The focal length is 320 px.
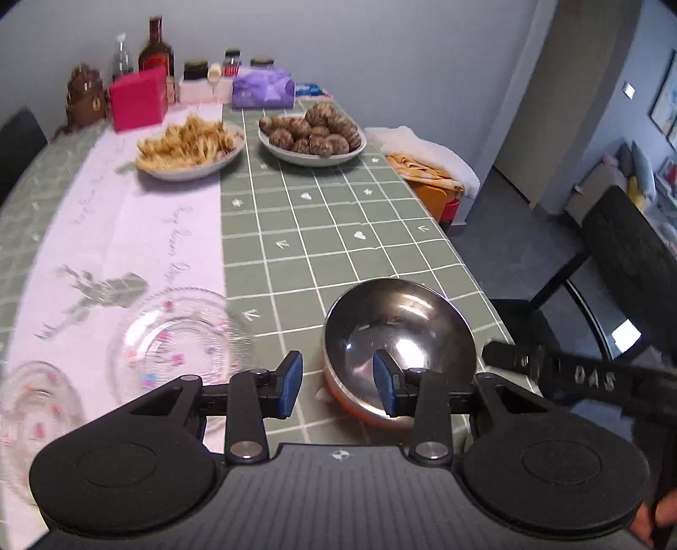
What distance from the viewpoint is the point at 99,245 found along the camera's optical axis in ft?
1.086

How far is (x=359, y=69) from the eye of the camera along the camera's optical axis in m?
0.848

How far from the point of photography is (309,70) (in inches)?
31.72

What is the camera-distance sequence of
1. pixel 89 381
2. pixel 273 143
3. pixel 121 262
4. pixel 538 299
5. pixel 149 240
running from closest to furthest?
pixel 89 381
pixel 121 262
pixel 149 240
pixel 273 143
pixel 538 299

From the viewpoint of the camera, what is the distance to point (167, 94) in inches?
24.01

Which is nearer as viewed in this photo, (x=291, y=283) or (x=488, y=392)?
(x=488, y=392)

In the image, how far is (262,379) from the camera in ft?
0.336

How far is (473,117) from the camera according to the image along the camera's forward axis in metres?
1.122

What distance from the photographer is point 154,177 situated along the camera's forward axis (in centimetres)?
43.4

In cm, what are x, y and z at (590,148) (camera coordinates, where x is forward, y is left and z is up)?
(156.6, -179.3, 95.8)

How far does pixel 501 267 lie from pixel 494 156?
0.619 meters

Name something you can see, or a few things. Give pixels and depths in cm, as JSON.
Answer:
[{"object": "purple tissue pack", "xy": [262, 89], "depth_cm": 61.9}, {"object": "pink box", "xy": [138, 100], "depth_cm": 49.5}, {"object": "steel bowl", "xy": [400, 334], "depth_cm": 28.5}]

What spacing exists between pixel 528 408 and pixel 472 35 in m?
1.264

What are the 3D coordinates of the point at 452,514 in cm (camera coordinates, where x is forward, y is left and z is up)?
(4.1, -1.9, -4.0)

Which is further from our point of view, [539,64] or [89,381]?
[539,64]

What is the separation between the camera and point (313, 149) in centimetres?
45.1

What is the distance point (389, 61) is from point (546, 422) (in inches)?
43.56

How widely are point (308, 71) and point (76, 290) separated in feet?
2.853
